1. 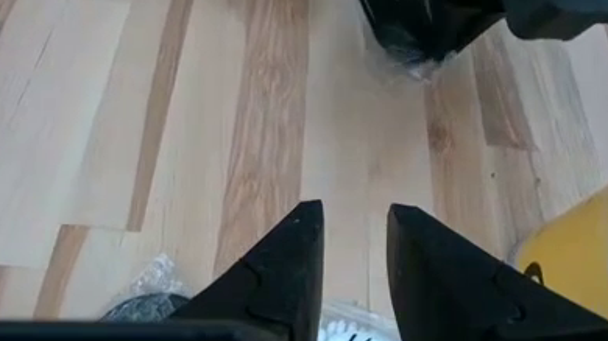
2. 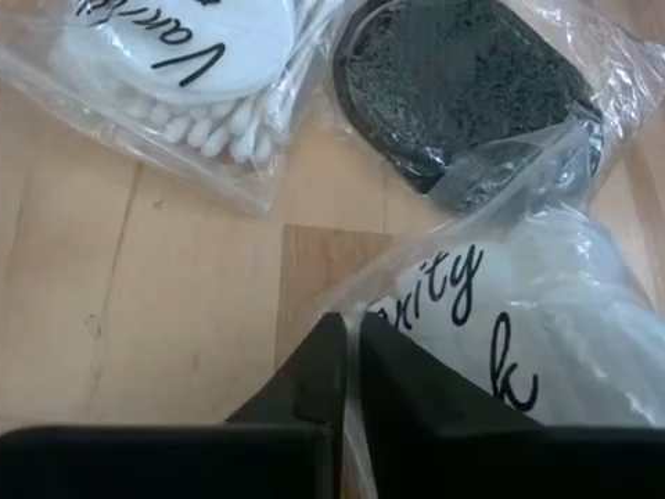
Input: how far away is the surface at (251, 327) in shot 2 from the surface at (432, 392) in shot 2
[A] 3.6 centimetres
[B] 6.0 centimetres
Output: [B] 6.0 centimetres
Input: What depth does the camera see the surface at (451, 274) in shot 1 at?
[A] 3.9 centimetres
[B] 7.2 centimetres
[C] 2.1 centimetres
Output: [B] 7.2 centimetres
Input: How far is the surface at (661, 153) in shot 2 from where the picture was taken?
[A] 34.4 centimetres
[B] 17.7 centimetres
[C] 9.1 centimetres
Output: [B] 17.7 centimetres
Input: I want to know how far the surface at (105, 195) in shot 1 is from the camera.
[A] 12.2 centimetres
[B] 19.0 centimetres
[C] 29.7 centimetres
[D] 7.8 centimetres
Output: [C] 29.7 centimetres
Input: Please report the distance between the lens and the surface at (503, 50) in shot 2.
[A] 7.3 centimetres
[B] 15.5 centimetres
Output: [B] 15.5 centimetres
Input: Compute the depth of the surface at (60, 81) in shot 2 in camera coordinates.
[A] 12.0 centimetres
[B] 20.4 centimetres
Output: [A] 12.0 centimetres
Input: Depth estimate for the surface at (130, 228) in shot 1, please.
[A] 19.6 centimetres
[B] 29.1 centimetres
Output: [B] 29.1 centimetres
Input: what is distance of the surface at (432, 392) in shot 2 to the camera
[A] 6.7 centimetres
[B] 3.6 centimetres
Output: [A] 6.7 centimetres
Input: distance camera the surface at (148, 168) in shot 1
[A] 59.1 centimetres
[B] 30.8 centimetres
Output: [B] 30.8 centimetres
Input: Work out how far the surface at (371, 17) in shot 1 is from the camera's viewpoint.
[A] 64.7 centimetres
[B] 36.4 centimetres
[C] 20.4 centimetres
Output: [B] 36.4 centimetres
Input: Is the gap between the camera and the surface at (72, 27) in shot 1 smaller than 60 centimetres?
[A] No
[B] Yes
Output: [B] Yes
